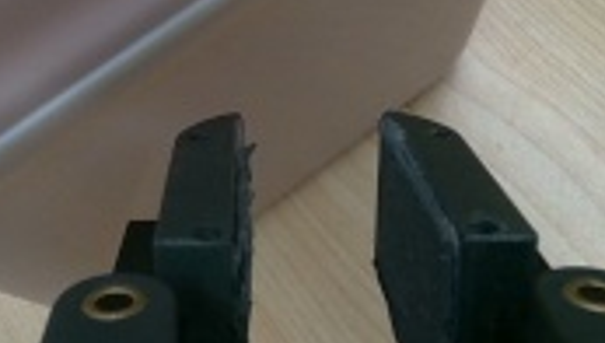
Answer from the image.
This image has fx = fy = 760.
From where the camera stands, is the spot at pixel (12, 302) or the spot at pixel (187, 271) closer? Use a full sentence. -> Weighing the spot at pixel (12, 302) against the spot at pixel (187, 271) for camera distance, the nearer is the spot at pixel (187, 271).
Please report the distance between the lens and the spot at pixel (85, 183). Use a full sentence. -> From the lens, the spot at pixel (85, 183) is about 121 millimetres away.
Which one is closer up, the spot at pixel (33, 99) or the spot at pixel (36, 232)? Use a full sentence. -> Looking at the spot at pixel (33, 99) and the spot at pixel (36, 232), the camera sits closer to the spot at pixel (33, 99).
